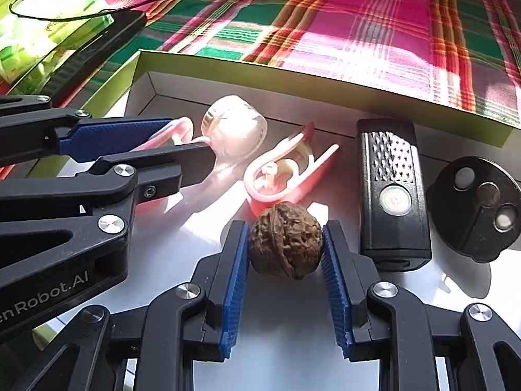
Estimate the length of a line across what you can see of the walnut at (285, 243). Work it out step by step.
Real span ≈ 2.7 cm
Endpoints: (281, 277), (292, 203)
Span in the image = √((292 - 281)² + (277 - 203)²) = 75 px
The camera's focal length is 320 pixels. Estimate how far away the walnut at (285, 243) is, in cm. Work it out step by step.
Depth = focal length · real span / span in the image = 320 · 2.7 / 75 = 11.5 cm
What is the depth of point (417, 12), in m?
0.260
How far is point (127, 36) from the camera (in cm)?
24.1
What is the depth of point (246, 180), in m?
0.130
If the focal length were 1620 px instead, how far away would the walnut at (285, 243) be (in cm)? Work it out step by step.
Depth = focal length · real span / span in the image = 1620 · 2.7 / 75 = 58.3 cm
